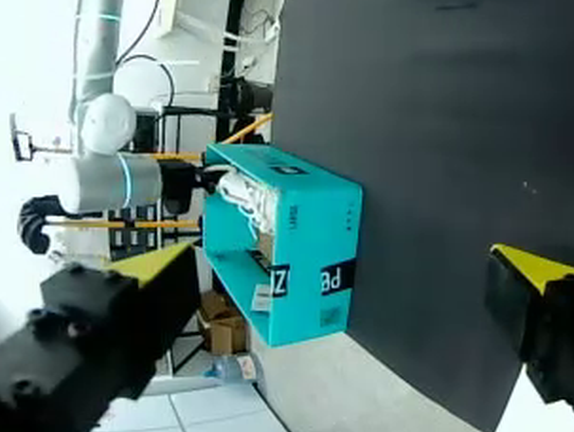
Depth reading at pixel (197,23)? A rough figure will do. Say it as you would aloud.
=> Two thousand six hundred eighty-seven millimetres.
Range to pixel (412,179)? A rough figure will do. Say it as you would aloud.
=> Five hundred fifty millimetres.
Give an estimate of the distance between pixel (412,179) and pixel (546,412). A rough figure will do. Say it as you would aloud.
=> Three hundred eighty millimetres.
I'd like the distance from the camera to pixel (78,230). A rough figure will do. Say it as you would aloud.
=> Two thousand eight hundred five millimetres.
